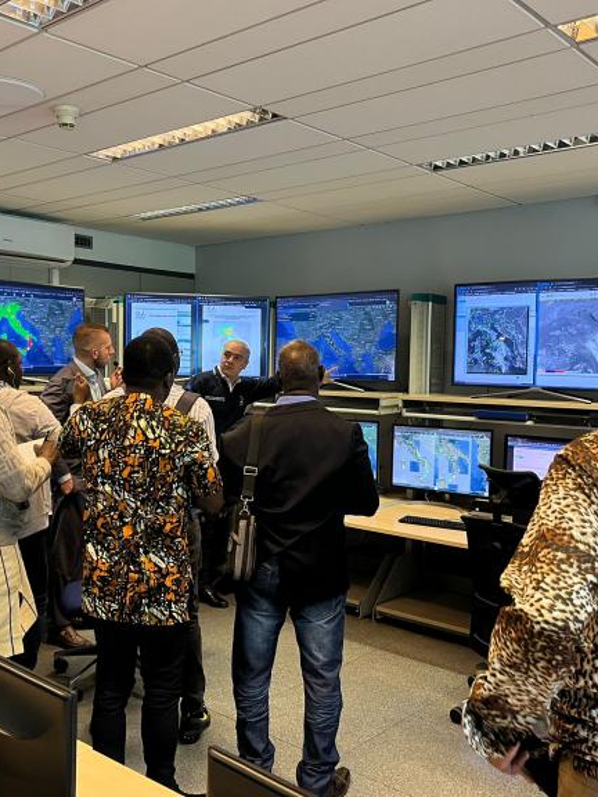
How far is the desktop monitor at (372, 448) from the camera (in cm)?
468.0
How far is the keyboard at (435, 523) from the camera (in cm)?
398.2
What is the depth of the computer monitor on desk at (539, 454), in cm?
399.6
